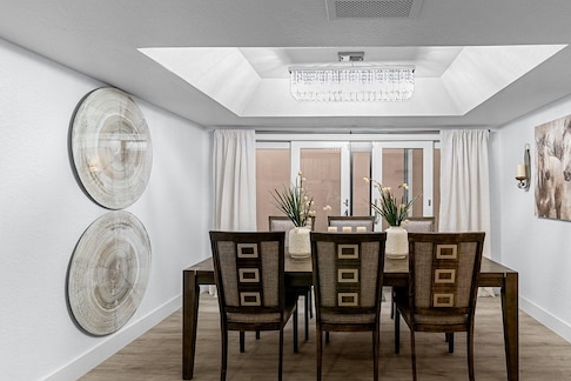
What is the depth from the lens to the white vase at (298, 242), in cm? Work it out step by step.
Opposite edges: (299, 226), (299, 258)
Actual span parallel to the image plane ~ 25.6 cm
Apparent span = 258 - 226 = 32 px
Focal length ~ 420 px
Distance from the camera = focal length * actual span / apparent span = 420 * 25.6 / 32 = 336.0 cm
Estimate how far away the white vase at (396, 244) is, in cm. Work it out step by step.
Opposite edges: (396, 226), (396, 259)
Actual span parallel to the image plane ~ 26.3 cm
Apparent span = 259 - 226 = 33 px
Distance from the camera = focal length * actual span / apparent span = 420 * 26.3 / 33 = 334.7 cm
